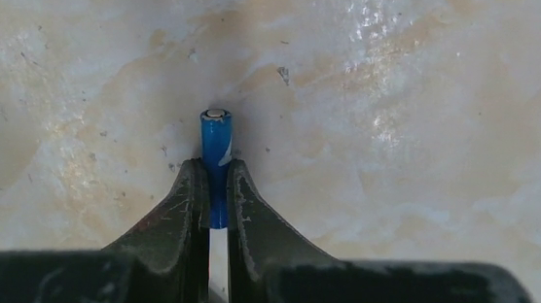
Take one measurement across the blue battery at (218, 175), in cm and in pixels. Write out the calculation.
Real span ≈ 3.9 cm
Edge pixels: (215, 108), (221, 228)
Span in the image = √((221 - 215)² + (228 - 108)²) = 120 px
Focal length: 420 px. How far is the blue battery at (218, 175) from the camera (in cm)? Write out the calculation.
Depth = focal length × real span / span in the image = 420 × 3.9 / 120 = 13.7 cm
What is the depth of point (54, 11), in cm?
13.5
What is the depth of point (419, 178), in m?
0.149
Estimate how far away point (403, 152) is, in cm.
14.6
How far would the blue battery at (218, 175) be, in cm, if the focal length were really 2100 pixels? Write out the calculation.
Depth = focal length × real span / span in the image = 2100 × 3.9 / 120 = 68.2 cm
